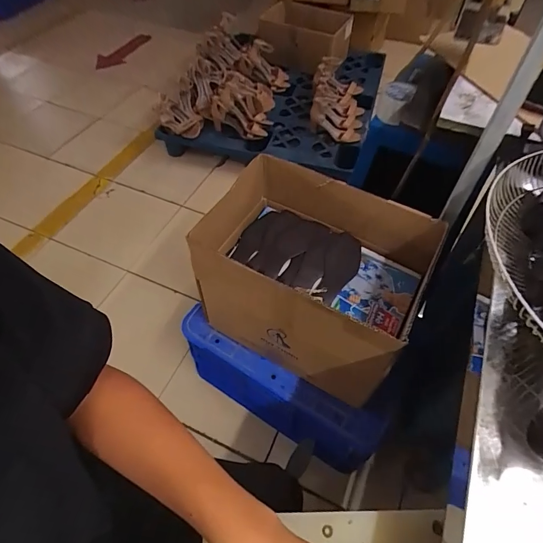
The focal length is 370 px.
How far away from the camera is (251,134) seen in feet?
5.801

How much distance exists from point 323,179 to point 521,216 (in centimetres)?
38.4

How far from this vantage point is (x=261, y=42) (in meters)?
2.071

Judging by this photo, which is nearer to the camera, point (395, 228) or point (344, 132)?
point (395, 228)

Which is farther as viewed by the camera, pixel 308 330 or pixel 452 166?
pixel 452 166

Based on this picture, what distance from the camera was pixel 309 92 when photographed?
195.3 cm

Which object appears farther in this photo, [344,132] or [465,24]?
[344,132]

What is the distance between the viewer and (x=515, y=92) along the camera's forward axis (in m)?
0.588

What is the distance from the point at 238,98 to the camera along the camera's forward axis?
5.900ft

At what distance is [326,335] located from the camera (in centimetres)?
69.4

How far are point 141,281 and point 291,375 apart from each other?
0.824 metres

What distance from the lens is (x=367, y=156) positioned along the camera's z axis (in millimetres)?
1042

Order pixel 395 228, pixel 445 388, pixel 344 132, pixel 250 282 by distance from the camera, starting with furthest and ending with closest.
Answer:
pixel 344 132
pixel 445 388
pixel 395 228
pixel 250 282

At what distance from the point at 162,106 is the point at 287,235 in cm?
127.7

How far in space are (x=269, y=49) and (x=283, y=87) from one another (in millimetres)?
369

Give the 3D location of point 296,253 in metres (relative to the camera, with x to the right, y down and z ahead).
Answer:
(0.059, -0.041, 0.871)

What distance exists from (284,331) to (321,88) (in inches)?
56.54

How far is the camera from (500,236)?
51.5 centimetres

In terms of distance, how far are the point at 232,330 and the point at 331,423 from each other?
1.055ft

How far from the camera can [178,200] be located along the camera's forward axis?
170.3 cm

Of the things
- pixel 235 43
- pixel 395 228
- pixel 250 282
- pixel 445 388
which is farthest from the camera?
pixel 235 43

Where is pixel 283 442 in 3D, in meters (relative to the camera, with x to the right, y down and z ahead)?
(0.036, 0.516, 1.125)

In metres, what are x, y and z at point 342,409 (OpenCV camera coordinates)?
(0.167, 0.325, 0.878)
